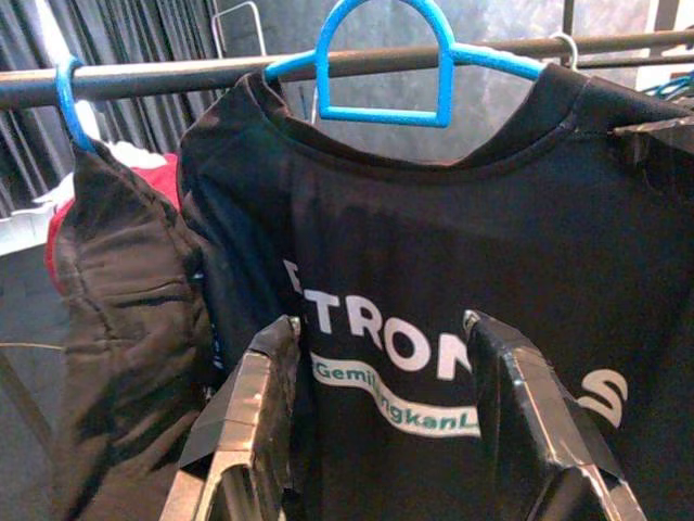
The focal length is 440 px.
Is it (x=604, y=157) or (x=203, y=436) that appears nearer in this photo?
(x=203, y=436)

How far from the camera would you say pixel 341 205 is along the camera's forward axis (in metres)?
0.273

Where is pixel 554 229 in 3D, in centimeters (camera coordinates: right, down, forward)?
(10.4, -1.4, 21.9)

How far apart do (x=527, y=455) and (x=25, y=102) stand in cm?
30.0

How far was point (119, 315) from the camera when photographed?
22.6 cm

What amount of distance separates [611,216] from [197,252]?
24.3 cm

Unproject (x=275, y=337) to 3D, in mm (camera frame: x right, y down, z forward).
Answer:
(-16, 17, 98)

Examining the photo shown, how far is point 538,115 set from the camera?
0.202 m

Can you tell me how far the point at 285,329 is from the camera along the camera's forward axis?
0.339 ft

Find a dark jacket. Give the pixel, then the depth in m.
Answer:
[120, 327], 0.224 m

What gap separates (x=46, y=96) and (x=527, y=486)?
298 mm

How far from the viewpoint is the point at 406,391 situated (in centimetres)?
30.5

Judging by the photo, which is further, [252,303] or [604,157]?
[252,303]

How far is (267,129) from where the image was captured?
27.9cm

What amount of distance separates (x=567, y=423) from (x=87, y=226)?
259mm

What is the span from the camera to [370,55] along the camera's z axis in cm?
33.3

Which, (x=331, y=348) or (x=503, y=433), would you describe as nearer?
(x=503, y=433)

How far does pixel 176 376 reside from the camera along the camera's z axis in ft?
0.772
